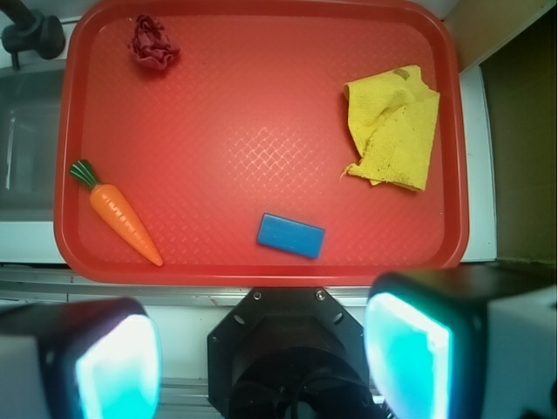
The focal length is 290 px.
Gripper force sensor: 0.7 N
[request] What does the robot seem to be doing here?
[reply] It seems to be getting ready to pick up or move objects on a tray.
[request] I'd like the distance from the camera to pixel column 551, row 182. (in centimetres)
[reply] Approx. 23.3 cm.
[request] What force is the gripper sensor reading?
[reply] 0.7 N
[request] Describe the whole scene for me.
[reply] A red tray holds a carrot, a blue block, a yellow cloth and a small crumpled dark red item. Part of a grey sink and a tap show on the left, and there is a wooden surface on the right. The gripper, with glowing blue-green patches on both sides, is at the bottom of the view.
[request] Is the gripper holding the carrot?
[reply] No, the carrot is lying on the tray.
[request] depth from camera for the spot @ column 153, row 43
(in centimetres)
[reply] Approx. 25.9 cm.
